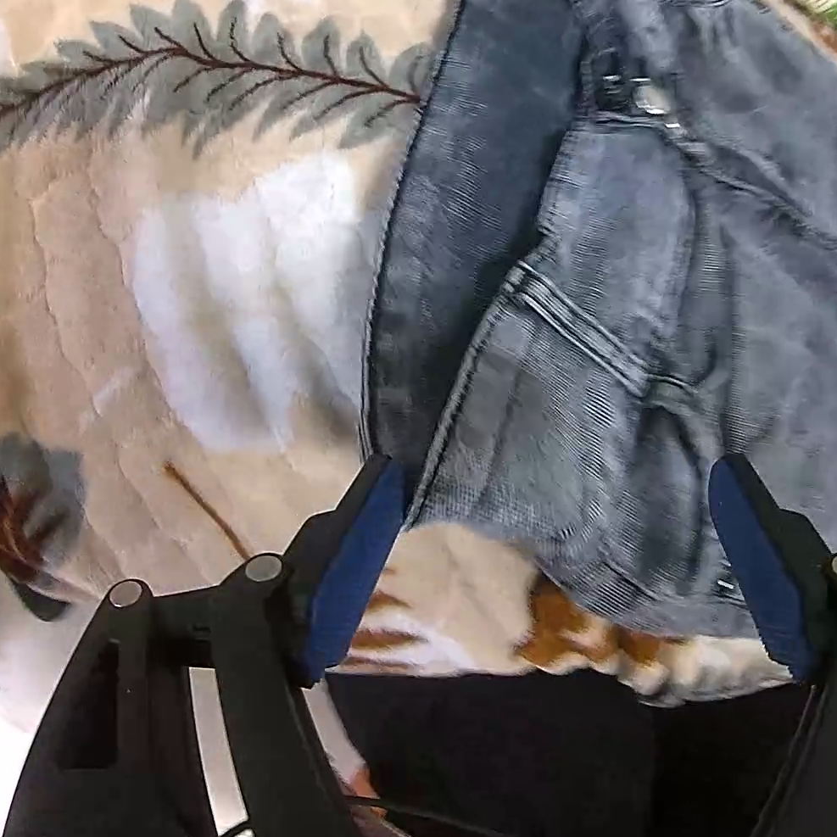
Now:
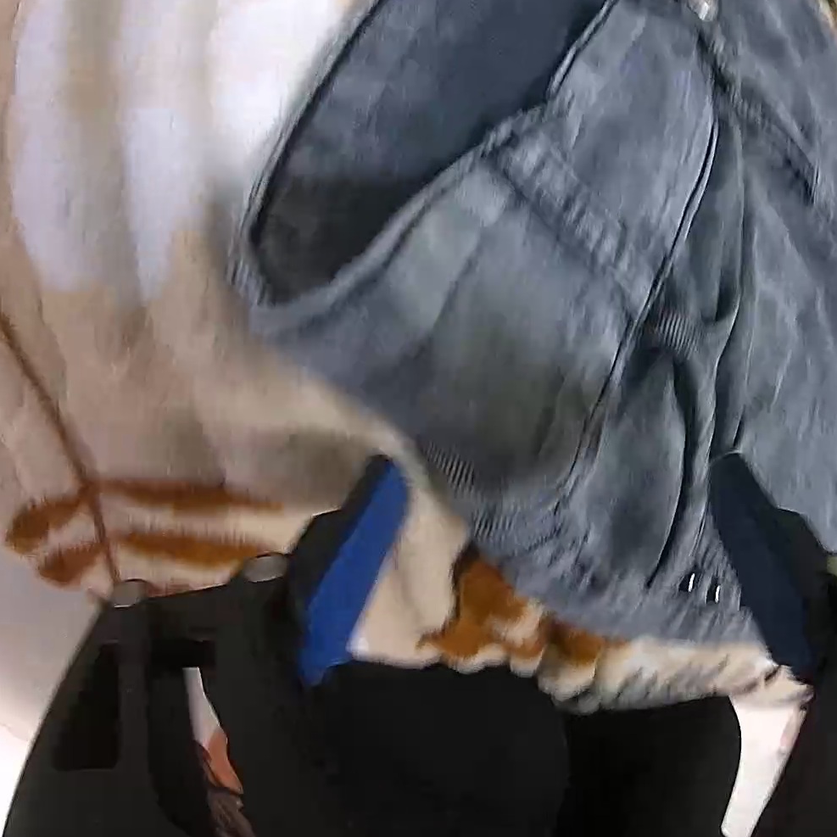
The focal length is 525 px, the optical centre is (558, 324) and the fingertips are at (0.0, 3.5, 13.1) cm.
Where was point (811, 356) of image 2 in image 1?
[827, 372]
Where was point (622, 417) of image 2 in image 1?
[637, 470]
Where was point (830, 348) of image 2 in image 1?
out of view
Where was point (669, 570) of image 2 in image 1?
[699, 577]
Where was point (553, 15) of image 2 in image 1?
[531, 161]
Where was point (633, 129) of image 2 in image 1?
[612, 243]
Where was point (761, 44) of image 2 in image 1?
[730, 101]
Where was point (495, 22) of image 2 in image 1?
[486, 188]
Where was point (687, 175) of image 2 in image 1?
[665, 263]
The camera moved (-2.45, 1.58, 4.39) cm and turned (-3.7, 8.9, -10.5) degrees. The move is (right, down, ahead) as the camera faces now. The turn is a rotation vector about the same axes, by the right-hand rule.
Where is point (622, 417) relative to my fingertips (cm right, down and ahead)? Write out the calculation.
Same point in image 1: (637, 470)
Lens distortion: small
Corrected for the turn = (637, 470) rotated by (3.7, -8.9, 10.5) degrees = (531, 438)
Disparity in x = 531 - 622 = -91 px
Pixels from centre = 531 - 558 = -27 px
Depth = (focal length · move right - pixels from centre · move ahead) / disparity = (525 · (-2.45) - (-27) · 4.39) / (-91) = (-1286.25 - (-118.53)) / (-91) = -1167.72 / (-91) = 12.8 cm
Right of the camera = (x - centre x) · depth / focal length = (622 - 558) · 12.8 / 525 = 1.6 cm
Down from the camera = (y - centre y) · depth / focal length = (417 - 324) · 12.8 / 525 = 2.3 cm
Offset = (right, down, depth) - fingertips = (1.6, 2.3, 12.8) - (0.0, 3.5, 13.1) = (1.6, -1.2, -0.3) cm
Between the fingers? maybe
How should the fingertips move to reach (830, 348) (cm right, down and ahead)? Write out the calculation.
Same point in image 1: out of view, so can't triangulate
Depth by eye ≈ 25.5 cm
Right of the camera ≈ 14.6 cm
Down from the camera ≈ 1.3 cm
Offset = (right, down, depth) - fingertips = (14.6, 1.3, 25.5) - (0.0, 3.5, 13.1) = (14.6, -2.2, 12.4) cm
Between the fingers? no
